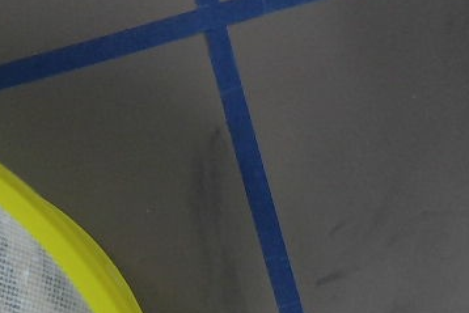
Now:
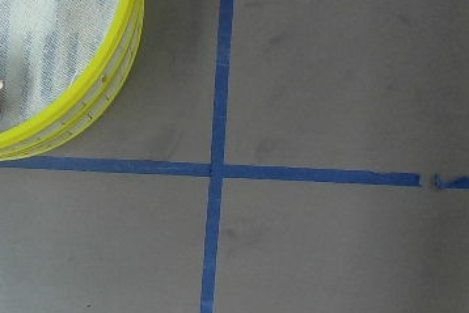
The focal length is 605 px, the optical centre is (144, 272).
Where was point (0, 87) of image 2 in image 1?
out of view
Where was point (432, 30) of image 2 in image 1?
out of view
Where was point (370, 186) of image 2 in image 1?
out of view
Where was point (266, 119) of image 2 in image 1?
out of view
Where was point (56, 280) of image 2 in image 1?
out of view
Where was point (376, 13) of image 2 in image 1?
out of view
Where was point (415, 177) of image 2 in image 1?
out of view
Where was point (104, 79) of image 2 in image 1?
out of view
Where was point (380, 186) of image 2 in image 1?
out of view
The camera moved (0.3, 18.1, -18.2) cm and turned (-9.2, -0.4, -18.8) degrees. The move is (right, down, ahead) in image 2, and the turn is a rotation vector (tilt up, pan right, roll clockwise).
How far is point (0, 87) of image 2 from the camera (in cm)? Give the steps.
Same point in image 1: out of view, so can't triangulate
Estimated depth: about 36.2 cm
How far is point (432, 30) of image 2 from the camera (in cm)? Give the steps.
Same point in image 1: out of view, so can't triangulate
Estimated depth: about 43.8 cm
